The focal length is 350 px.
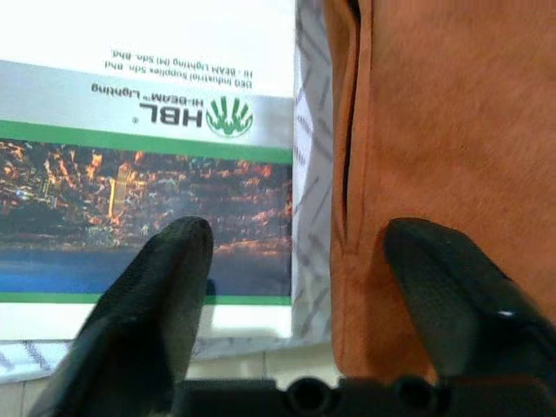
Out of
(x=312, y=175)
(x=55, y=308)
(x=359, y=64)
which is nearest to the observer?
(x=359, y=64)

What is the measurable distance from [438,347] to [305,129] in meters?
0.128

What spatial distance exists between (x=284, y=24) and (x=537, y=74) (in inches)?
5.05

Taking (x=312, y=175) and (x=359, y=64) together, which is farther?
(x=312, y=175)

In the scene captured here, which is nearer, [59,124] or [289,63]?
[59,124]

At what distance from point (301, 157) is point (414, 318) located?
0.105 meters

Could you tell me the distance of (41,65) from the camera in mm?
159

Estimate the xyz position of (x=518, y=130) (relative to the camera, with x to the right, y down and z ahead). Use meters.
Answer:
(0.074, -0.023, 0.108)

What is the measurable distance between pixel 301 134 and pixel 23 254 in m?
0.133

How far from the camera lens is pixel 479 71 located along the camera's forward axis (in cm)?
10.8

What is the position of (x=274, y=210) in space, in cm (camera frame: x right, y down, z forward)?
(-0.2, 0.3, 16.7)

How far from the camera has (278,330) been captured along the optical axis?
0.520 feet

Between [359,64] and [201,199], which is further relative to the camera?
[201,199]

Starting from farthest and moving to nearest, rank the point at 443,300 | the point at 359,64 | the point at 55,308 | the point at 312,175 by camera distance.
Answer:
1. the point at 312,175
2. the point at 55,308
3. the point at 359,64
4. the point at 443,300

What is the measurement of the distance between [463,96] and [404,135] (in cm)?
2.2

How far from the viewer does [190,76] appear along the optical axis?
17.4cm

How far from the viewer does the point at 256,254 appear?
161 millimetres

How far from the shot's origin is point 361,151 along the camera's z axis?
0.335 ft

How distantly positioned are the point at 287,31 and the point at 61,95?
11.8cm

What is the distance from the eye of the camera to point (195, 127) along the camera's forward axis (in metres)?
0.169

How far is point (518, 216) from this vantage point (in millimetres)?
108

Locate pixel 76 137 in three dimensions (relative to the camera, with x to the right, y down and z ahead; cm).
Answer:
(-8.9, -3.0, 15.5)

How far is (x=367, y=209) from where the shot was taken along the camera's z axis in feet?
0.346
